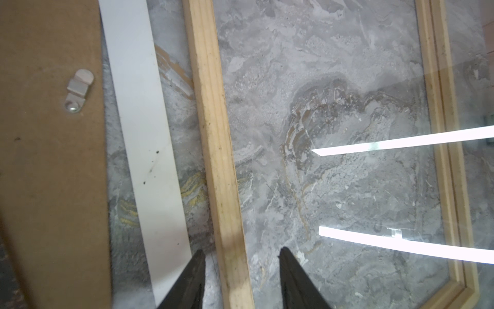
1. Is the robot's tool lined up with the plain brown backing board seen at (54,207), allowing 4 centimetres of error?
no
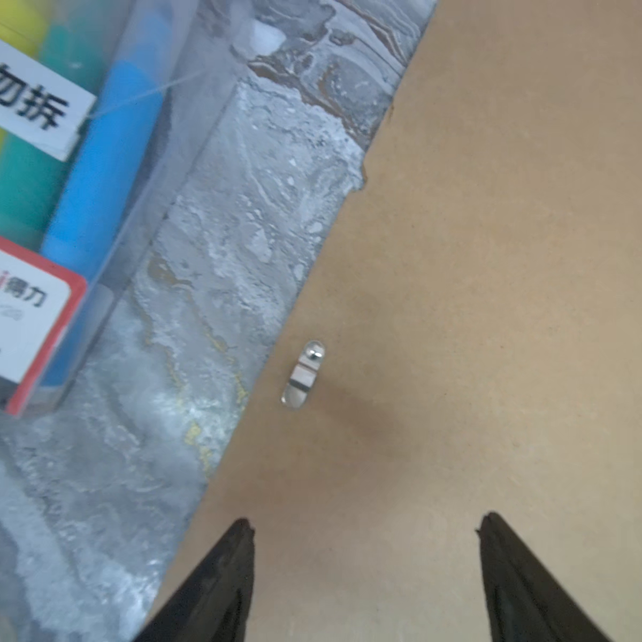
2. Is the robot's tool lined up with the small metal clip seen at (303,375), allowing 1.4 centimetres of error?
no
